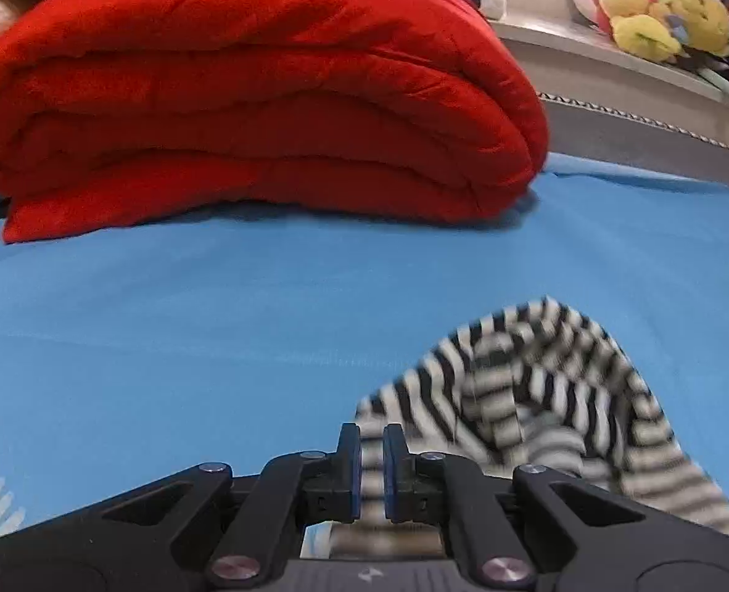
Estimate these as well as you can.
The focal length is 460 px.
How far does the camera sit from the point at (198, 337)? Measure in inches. 12.2 in
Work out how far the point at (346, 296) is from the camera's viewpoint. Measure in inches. 13.8 in
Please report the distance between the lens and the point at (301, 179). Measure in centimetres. 40.0 cm
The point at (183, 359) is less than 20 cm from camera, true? no
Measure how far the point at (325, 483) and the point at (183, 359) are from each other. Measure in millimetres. 228 mm
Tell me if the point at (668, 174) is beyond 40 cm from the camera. yes
